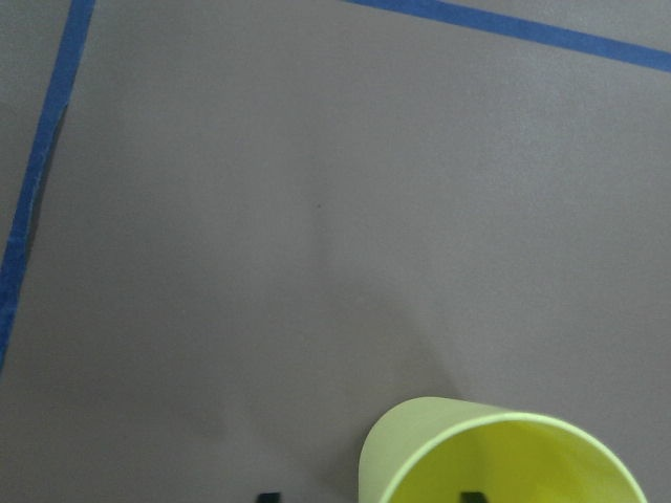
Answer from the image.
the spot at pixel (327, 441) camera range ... 19.7 centimeters
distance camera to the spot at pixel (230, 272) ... 20.2 centimeters
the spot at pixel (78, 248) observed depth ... 19.8 centimeters
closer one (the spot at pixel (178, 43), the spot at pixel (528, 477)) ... the spot at pixel (528, 477)
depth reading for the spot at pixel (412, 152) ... 21.4 centimeters
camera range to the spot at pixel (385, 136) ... 21.4 centimeters
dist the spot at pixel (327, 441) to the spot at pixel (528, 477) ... 7.7 centimeters
